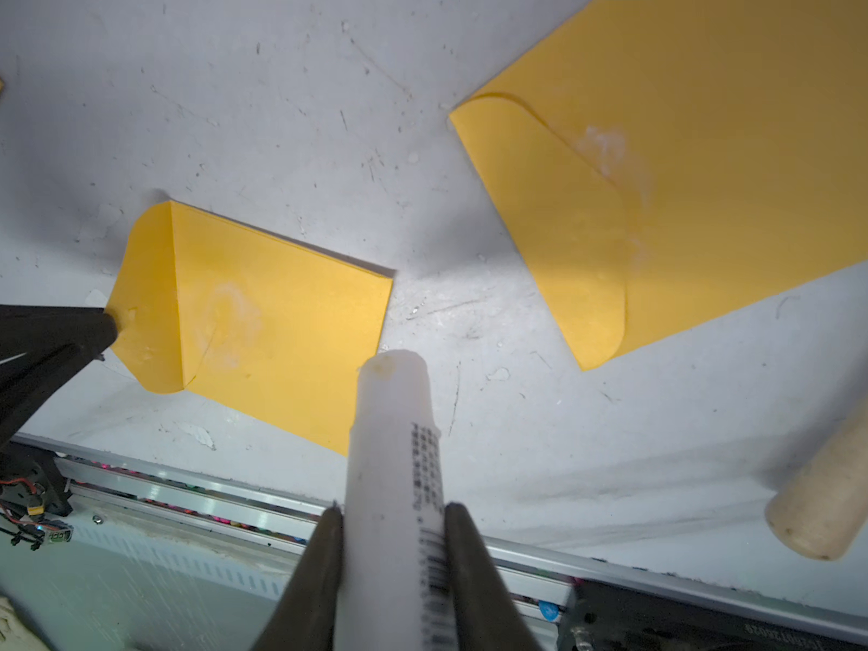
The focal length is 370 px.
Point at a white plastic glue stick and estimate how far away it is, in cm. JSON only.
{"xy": [395, 611], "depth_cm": 6.2}
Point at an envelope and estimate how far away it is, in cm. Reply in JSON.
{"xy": [691, 147], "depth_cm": 11.6}
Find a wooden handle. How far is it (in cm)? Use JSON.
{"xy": [818, 511], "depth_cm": 13.4}
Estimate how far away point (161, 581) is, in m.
0.359
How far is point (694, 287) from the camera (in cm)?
13.2
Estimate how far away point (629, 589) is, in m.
0.218
